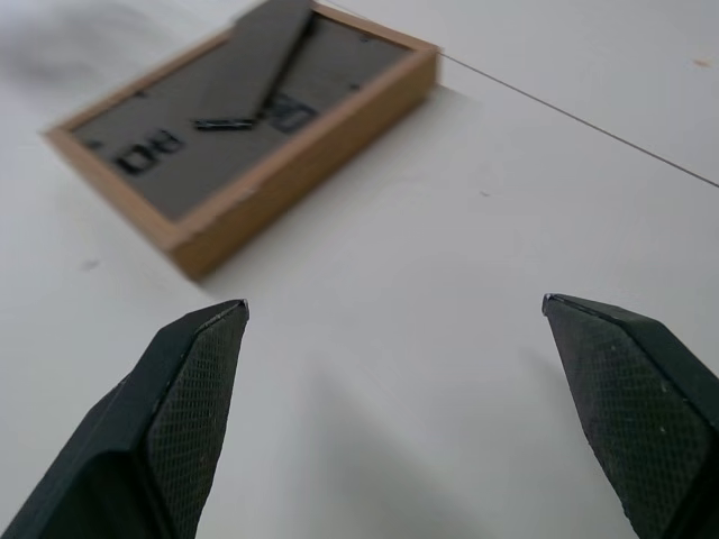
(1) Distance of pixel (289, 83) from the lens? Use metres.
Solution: Roughly 0.220m from the viewpoint.
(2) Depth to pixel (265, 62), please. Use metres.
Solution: Depth: 0.233m.
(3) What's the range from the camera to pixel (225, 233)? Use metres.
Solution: It's 0.181m away.
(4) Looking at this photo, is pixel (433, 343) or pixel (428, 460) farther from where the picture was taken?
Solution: The more distant is pixel (433, 343).
